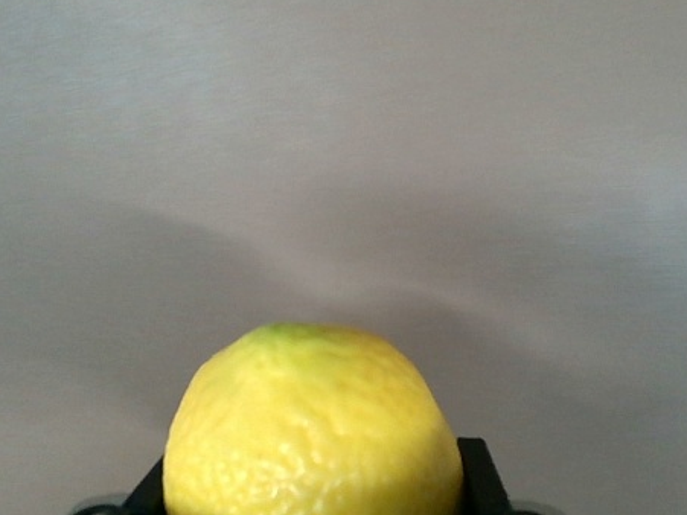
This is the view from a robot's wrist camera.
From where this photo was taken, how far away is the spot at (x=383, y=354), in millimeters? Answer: The depth is 136 mm.
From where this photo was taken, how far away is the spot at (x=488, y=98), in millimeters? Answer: The depth is 198 mm.
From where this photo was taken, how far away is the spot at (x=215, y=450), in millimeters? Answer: The depth is 117 mm.
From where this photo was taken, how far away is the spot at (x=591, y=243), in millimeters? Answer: The depth is 205 mm.
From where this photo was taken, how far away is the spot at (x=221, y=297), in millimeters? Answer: The depth is 213 mm.
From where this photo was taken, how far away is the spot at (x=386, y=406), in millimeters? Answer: The depth is 124 mm.
